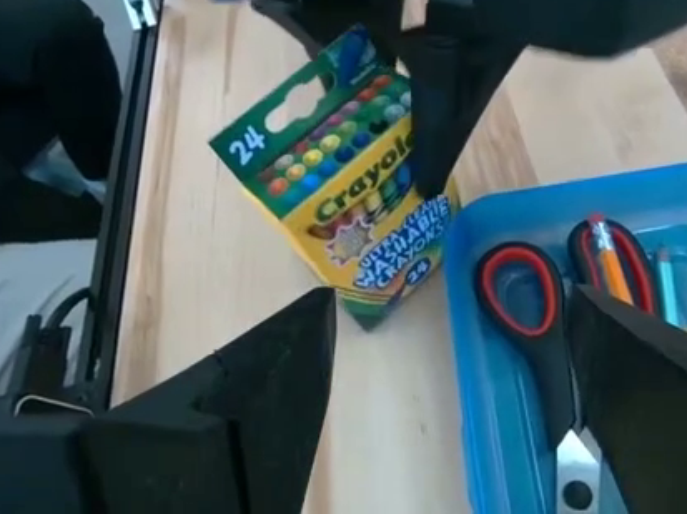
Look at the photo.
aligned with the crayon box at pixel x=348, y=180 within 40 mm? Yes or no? Yes.
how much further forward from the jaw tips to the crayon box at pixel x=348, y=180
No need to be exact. 81 mm.
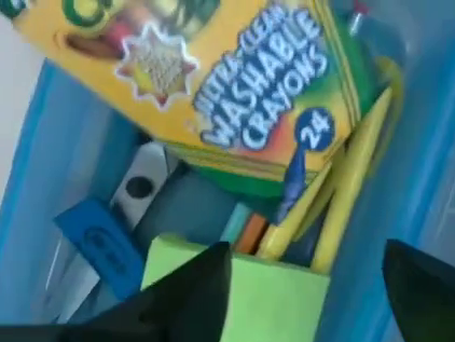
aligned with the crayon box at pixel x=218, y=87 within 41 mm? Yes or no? No.
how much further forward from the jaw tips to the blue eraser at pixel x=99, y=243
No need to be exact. 31 mm.
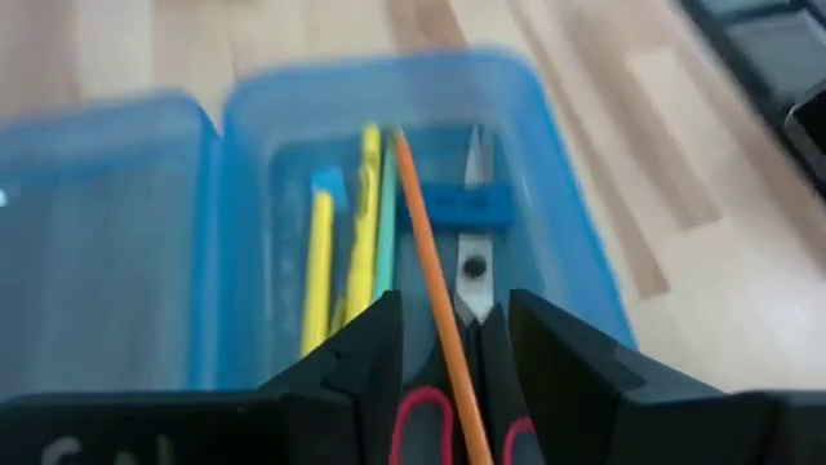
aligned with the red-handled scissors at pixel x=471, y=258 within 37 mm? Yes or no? Yes.
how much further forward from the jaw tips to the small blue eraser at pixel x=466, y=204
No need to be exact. 90 mm.
